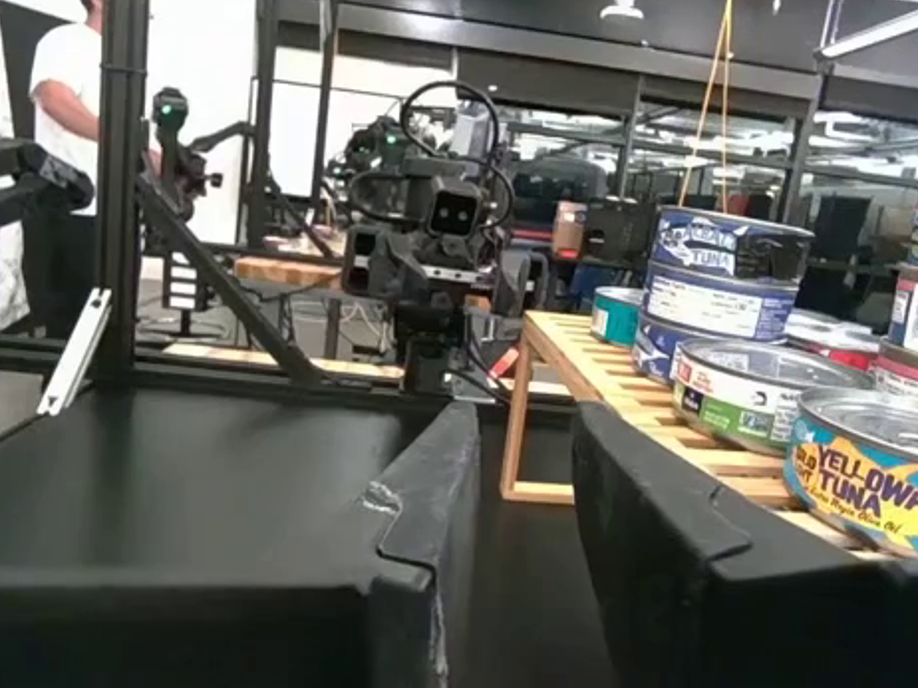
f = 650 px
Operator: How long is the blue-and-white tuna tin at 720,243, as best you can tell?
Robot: Around 8.4 cm long.
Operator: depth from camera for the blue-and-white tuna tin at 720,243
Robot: Estimated at 35.3 cm.
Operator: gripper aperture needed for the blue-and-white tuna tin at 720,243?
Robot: Just about 3.1 cm.
